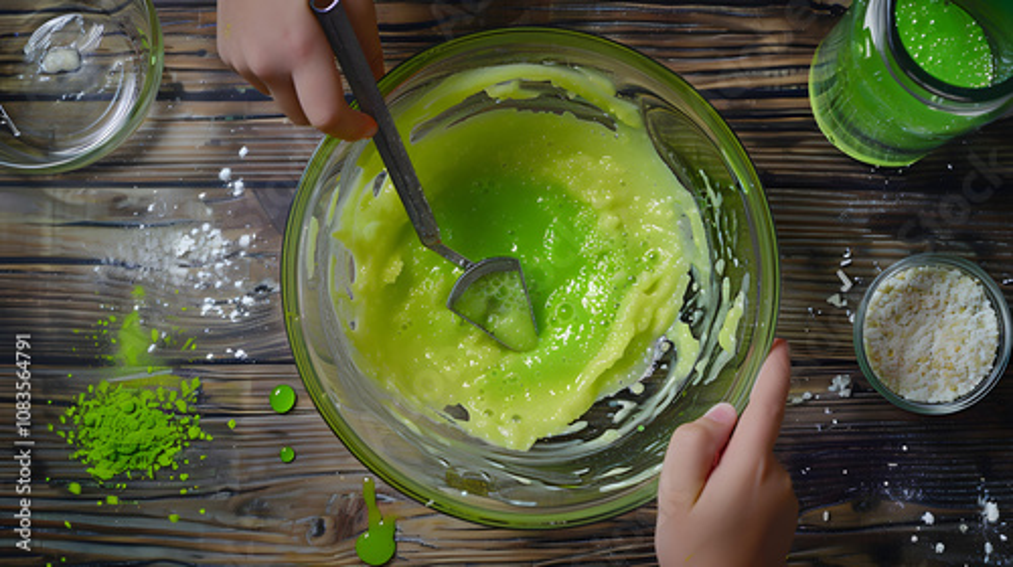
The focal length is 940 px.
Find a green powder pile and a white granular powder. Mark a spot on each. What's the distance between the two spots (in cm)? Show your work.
Green powder pile: at (132, 428), depth ≈ 46.5 cm
White granular powder: at (930, 333), depth ≈ 44.7 cm
Difference in the image plane ≈ 39.1 cm
Depth difference = 46.5 - 44.7 = 1.8 cm
Straight-line distance = √(difference in the image plane² + depth difference²) = √(39.1² + 1.8²) = 39.1 cm
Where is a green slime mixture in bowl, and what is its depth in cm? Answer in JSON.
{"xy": [558, 235], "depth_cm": 44.5}
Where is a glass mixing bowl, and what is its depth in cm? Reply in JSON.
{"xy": [618, 418], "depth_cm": 44.6}
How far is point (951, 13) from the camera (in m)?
0.432
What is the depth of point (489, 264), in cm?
42.8
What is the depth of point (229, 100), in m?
0.462
